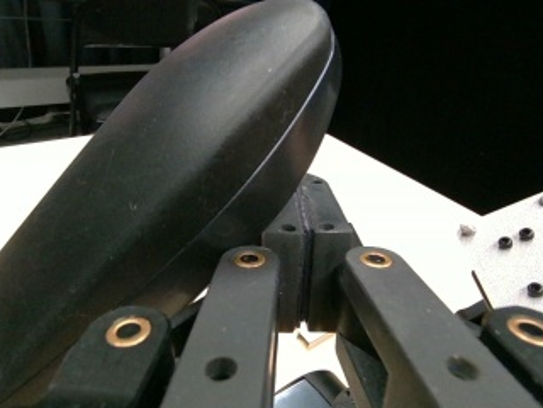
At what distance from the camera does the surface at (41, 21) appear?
Estimated at 1681 millimeters.

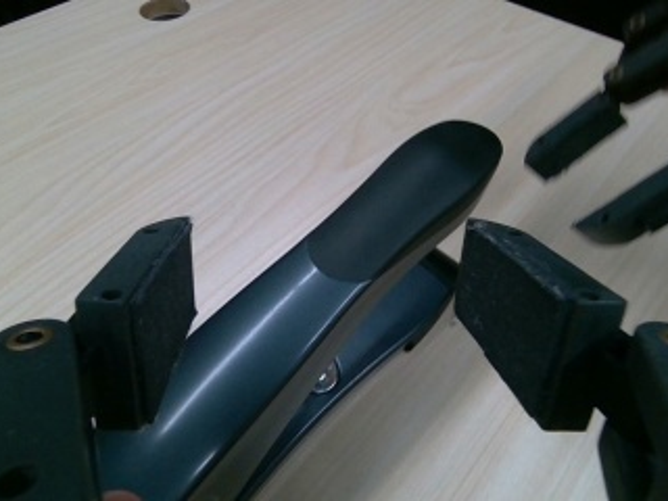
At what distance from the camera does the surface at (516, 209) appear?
Estimated at 298 millimeters.

